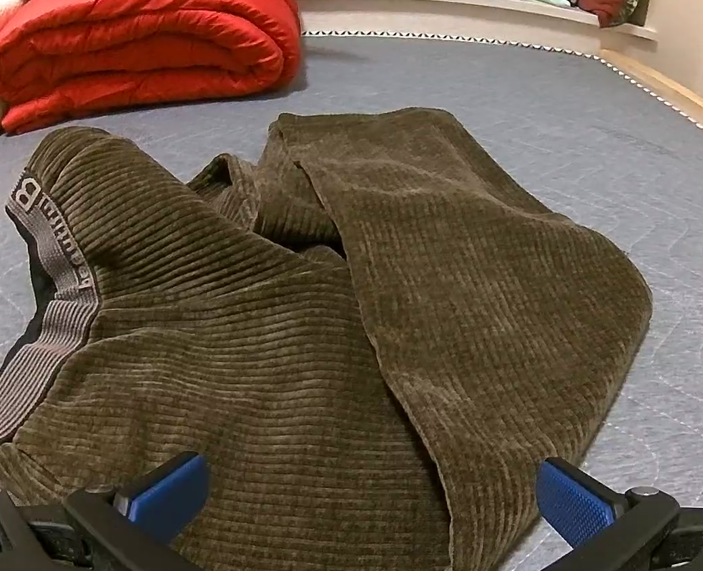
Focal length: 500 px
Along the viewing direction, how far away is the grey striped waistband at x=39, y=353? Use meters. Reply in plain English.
The range from the camera to the grey striped waistband at x=39, y=353 is 0.310 meters.
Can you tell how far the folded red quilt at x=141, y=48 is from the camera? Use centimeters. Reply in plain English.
From the viewpoint of this photo, the folded red quilt at x=141, y=48 is 73.4 centimeters away.
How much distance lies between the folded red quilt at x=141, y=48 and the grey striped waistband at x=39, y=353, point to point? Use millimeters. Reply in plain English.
Measured point to point, the folded red quilt at x=141, y=48 and the grey striped waistband at x=39, y=353 are 627 millimeters apart.
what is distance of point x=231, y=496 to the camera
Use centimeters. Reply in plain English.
The depth of point x=231, y=496 is 24.4 centimeters.
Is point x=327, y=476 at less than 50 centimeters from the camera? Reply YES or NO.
YES
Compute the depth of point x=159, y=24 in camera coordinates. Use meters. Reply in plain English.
Point x=159, y=24 lies at roughly 0.694 meters from the camera.
